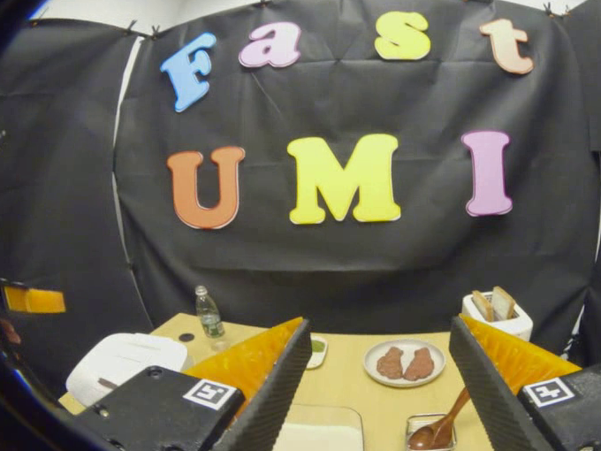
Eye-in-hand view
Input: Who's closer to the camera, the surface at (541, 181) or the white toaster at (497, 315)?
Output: Looking at the surface at (541, 181) and the white toaster at (497, 315), what sits nearer the lens is the white toaster at (497, 315).
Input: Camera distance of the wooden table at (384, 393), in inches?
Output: The depth of the wooden table at (384, 393) is 20.0 inches.
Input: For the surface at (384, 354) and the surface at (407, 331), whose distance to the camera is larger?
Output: Comparing the surface at (407, 331) and the surface at (384, 354), the more distant object is the surface at (407, 331).
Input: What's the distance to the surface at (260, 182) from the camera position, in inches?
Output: The depth of the surface at (260, 182) is 36.7 inches.
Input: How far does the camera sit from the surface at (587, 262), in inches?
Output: The camera sees the surface at (587, 262) at a depth of 24.1 inches.
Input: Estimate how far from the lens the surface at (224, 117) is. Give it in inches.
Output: The photo places the surface at (224, 117) at a depth of 36.2 inches.
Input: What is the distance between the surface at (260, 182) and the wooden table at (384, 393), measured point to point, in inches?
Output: The vector from the surface at (260, 182) to the wooden table at (384, 393) has a length of 30.6 inches.
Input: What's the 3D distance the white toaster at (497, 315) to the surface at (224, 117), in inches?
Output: From the white toaster at (497, 315) to the surface at (224, 117) it is 42.0 inches.
